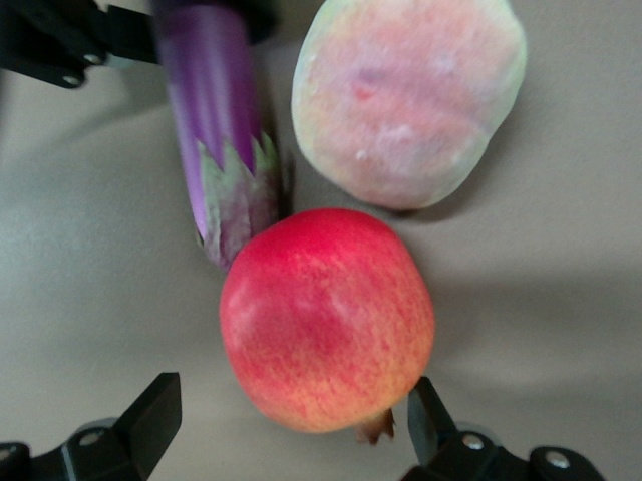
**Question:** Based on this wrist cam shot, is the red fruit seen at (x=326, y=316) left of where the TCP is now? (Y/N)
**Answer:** N

